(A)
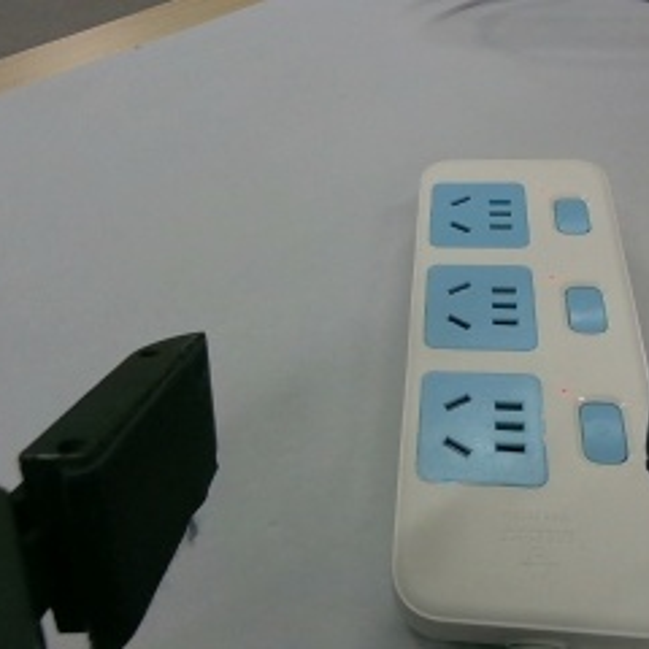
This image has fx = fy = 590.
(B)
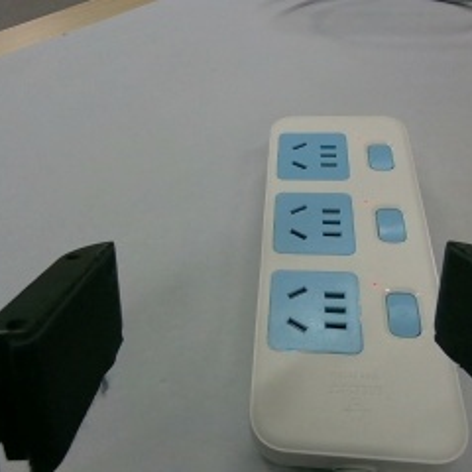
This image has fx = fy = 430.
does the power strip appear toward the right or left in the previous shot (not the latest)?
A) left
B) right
B
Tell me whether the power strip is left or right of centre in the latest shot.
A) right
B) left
A
